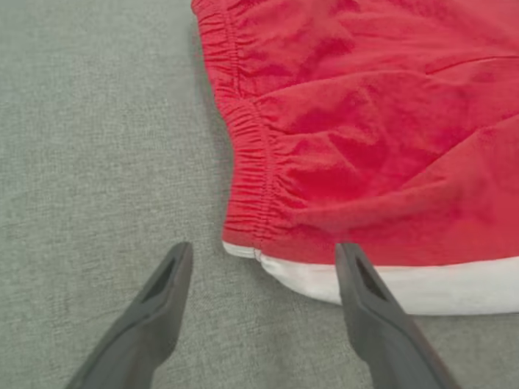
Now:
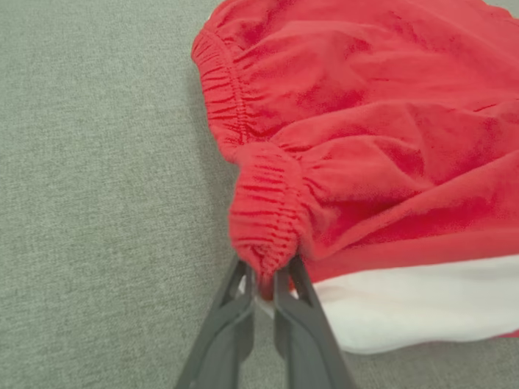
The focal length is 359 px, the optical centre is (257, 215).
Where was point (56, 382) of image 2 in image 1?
[61, 267]
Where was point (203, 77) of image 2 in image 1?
[201, 22]
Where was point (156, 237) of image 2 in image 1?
[155, 155]
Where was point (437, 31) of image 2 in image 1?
out of view
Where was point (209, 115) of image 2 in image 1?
[206, 58]
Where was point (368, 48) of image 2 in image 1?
[356, 7]
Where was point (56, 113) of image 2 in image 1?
[68, 55]
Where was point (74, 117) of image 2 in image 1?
[84, 59]
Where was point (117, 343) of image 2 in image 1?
[116, 238]
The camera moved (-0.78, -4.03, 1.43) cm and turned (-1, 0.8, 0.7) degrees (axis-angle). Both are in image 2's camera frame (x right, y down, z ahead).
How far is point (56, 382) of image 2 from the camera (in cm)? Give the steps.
Match in image 1: (61, 267)
Lens distortion: small
Corrected for the turn = (61, 267) rotated by (1, -0.8, -0.7) degrees = (56, 263)
Disparity in y = 263 − 382 = -119 px
Pixels from centre = 263 − 215 = 48 px
Depth = (focal length × move down − pixels from centre × move ahead) ÷ disparity = (359 × (-4.03) − 48 × 1.43) ÷ (-119) = (-1446.77 − 68.64) ÷ (-119) = -1515.41 ÷ (-119) = 12.7 cm
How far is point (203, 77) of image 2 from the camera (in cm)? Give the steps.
Match in image 1: (201, 22)
Lens distortion: small
Corrected for the turn = (201, 22) rotated by (1, -0.8, -0.7) degrees = (193, 14)
Disparity in y = 14 − 77 = -63 px
Pixels from centre = 14 − 215 = -201 px
Depth = (focal length × move down − pixels from centre × move ahead) ÷ disparity = (359 × (-4.03) − (-201) × 1.43) ÷ (-63) = (-1446.77 − (-287.43)) ÷ (-63) = -1159.34 ÷ (-63) = 18.4 cm
